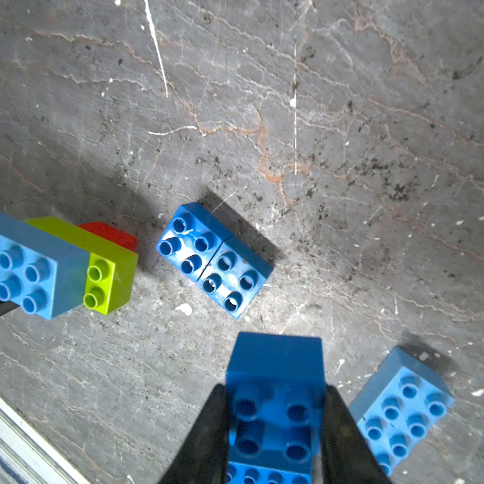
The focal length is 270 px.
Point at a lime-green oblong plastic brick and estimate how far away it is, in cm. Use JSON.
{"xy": [112, 261], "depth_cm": 15.6}
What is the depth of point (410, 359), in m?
0.16
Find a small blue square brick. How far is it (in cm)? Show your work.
Position in the image: (195, 234)
Edges: (172, 263), (210, 214)
Size in the image = √((210 - 172)² + (263 - 214)²) = 62 px
Real size ≈ 3.5 cm
Distance from the camera = focal length × real size / size in the image = 270 × 3.5 / 62 = 15.2 cm
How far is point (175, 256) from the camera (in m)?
0.16
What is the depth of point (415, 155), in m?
0.14
